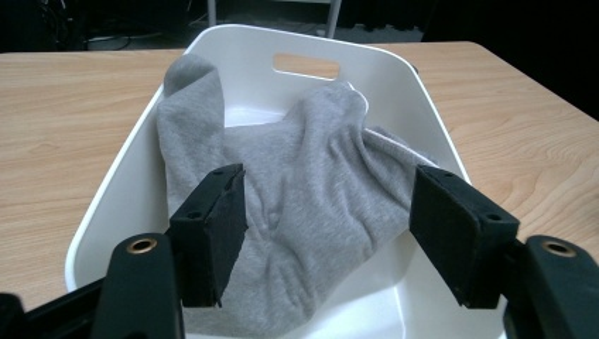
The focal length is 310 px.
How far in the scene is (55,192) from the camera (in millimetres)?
248

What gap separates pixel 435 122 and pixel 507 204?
158 mm

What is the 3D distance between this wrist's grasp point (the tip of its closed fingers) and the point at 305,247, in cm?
9.3

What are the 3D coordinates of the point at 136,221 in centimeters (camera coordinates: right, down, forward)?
(-9.4, 2.9, 17.6)

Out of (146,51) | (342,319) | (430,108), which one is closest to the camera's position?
(342,319)

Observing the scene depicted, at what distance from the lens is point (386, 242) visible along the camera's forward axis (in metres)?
0.215

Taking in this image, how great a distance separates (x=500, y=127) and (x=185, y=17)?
5.098 feet

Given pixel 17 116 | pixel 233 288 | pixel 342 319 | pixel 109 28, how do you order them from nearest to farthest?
pixel 233 288, pixel 342 319, pixel 17 116, pixel 109 28

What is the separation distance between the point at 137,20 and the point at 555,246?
6.091 feet

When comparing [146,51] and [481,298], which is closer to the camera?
[481,298]

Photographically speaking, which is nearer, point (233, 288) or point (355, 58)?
point (233, 288)

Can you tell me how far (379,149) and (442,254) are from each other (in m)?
0.146

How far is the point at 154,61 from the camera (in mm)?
402

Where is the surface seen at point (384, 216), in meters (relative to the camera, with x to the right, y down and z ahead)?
(0.058, 0.032, 0.210)

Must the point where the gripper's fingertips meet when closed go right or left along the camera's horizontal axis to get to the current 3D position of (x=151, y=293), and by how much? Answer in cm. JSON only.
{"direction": "left", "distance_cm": 3.6}

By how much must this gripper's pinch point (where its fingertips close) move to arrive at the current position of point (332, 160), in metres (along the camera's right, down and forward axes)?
(0.016, -0.015, 0.122)

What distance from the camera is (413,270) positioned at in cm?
23.2

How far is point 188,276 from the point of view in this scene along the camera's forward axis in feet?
0.236

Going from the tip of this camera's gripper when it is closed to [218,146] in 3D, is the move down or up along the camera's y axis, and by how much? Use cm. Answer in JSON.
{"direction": "up", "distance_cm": 2.3}

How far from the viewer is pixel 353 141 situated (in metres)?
0.236

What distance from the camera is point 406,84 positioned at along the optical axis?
0.958 feet

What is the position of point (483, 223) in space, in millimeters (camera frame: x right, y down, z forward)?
(41, 12, 68)

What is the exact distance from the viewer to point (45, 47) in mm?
1324

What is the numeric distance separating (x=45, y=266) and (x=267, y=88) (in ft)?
0.802

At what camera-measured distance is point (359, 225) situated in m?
0.208

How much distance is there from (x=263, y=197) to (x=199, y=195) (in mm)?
140

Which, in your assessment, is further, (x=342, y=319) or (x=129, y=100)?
(x=129, y=100)
